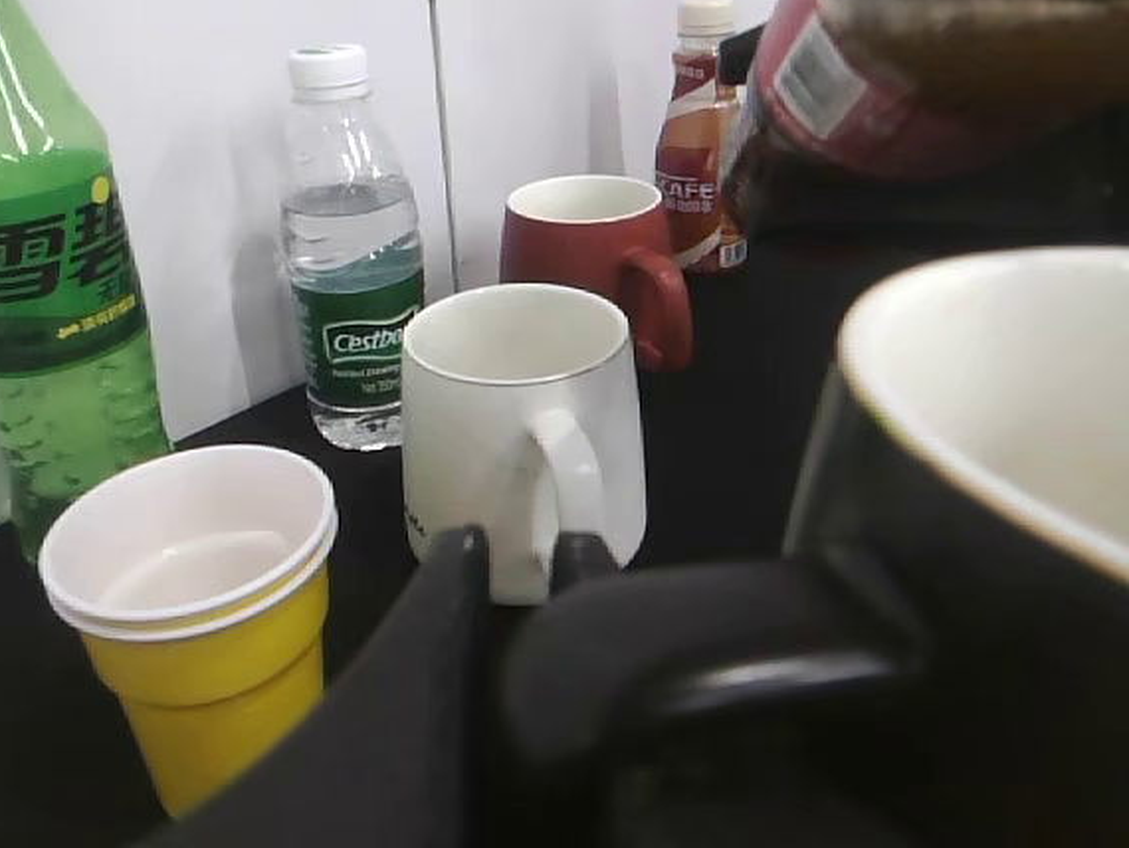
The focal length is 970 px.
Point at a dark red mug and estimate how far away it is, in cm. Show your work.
Position in the image: (595, 256)
Opposite edges: (500, 271), (682, 271)
Span in the image = 682 - 500 = 182 px
Physical span: about 9.2 cm
Distance = focal length * physical span / span in the image = 970 * 9.2 / 182 = 49.0 cm
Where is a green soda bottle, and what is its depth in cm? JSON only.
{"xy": [20, 234], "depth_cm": 29.8}
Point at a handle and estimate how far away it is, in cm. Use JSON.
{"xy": [716, 680], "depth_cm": 7.0}
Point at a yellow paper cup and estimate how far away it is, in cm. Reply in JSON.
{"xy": [208, 629], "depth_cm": 22.4}
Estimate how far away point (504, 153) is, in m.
0.578
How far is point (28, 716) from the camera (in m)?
0.300
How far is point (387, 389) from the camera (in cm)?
42.0
